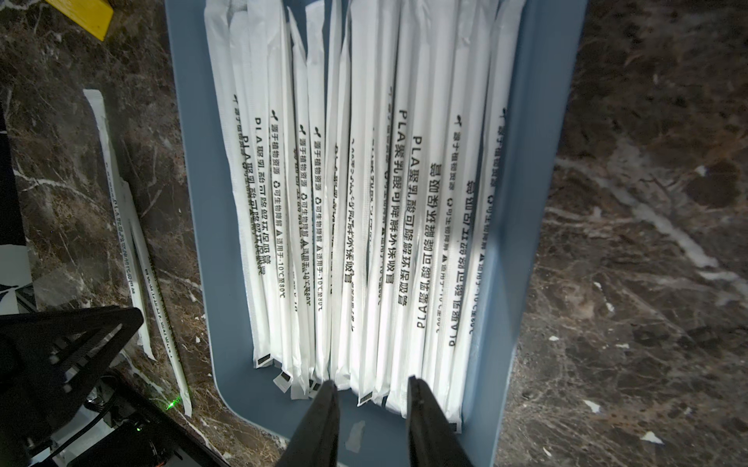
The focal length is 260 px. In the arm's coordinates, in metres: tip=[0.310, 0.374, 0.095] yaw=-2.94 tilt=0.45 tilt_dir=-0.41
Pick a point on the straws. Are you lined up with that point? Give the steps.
Straws: at (364, 201)
Spot straight below the gripper: (415, 304)
Gap right in the picture ≈ -0.031 m
Gap up in the picture ≈ 0.057 m
Picture right, in the arm's axes = (cos(yaw), sin(yaw)) = (cos(-2.94), sin(-2.94)) = (-0.980, -0.200)
Picture up, in the arm's axes = (-sin(yaw), cos(yaw)) = (0.200, -0.980)
Move = gap right · picture right + gap up · picture up = -0.031 · (-0.980, -0.200) + 0.057 · (0.200, -0.980) = (0.042, -0.050) m
New position = tip + move = (0.310, 0.374) + (0.042, -0.050) = (0.352, 0.324) m
Distance to move = √(0.042² + (-0.050)²) = 0.065 m
Lined up (within 0.02 m)? 0.065 ≥ 0.02, so no
